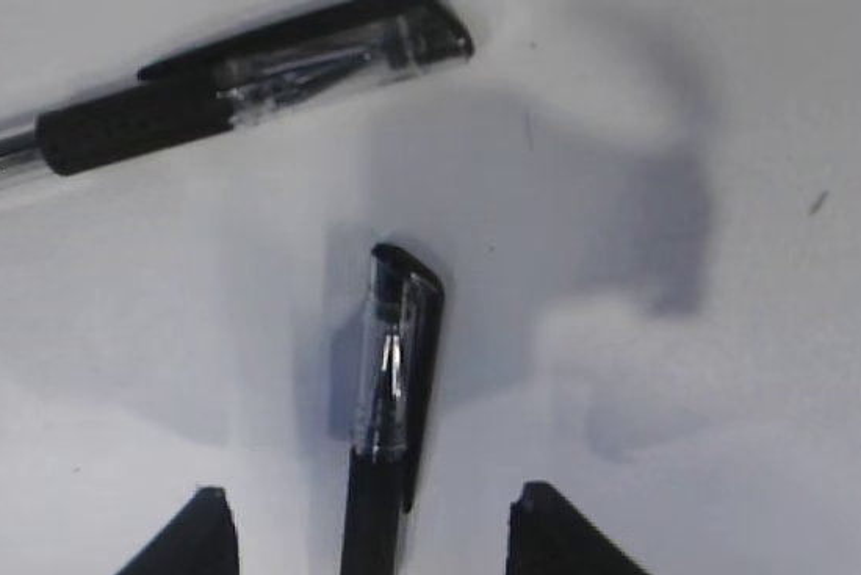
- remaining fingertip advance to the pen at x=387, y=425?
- 0.8 in.
